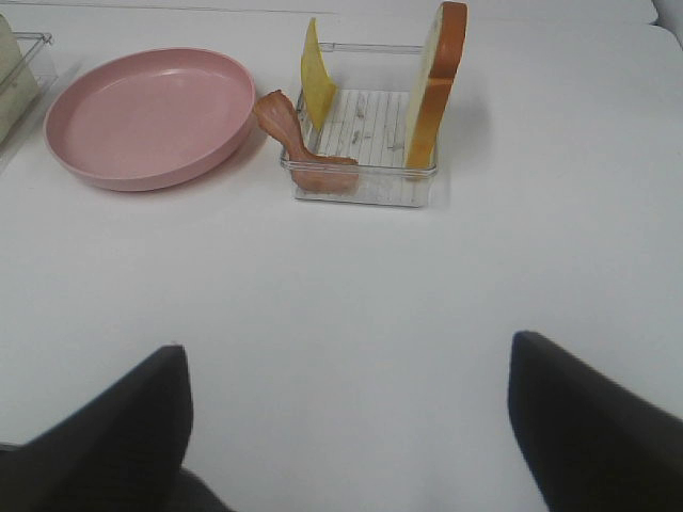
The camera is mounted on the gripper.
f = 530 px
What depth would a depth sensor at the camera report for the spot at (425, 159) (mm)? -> 452 millimetres
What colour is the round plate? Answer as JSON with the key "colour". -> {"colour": "pink"}
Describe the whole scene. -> A pale tabletop holds a round plate and a small wire rack with a few items in it, and part of another rack shows at the left edge. Most of the table in front of them is empty. Dark, blurry gripper fingers show at the bottom of the view.
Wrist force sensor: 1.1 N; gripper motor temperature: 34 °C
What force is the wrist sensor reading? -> The wrist force sensor reads 1.1 N.
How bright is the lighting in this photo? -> The scene is brightly and fairly evenly lit.
